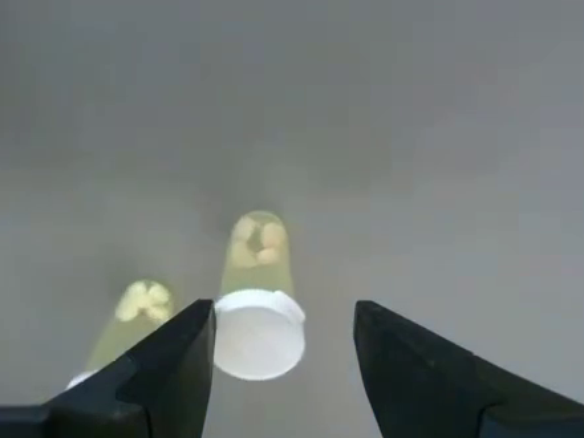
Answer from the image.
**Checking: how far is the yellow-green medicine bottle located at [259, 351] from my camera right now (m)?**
~0.106m

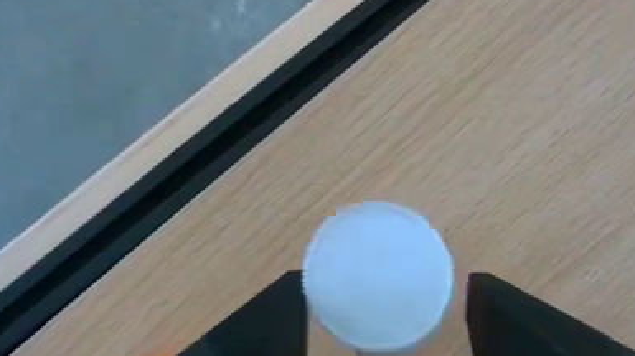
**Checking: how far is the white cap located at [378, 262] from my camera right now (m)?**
~0.092m

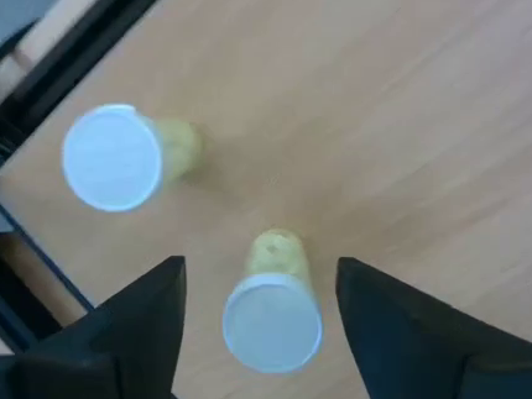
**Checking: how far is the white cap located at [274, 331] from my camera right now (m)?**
~0.103m

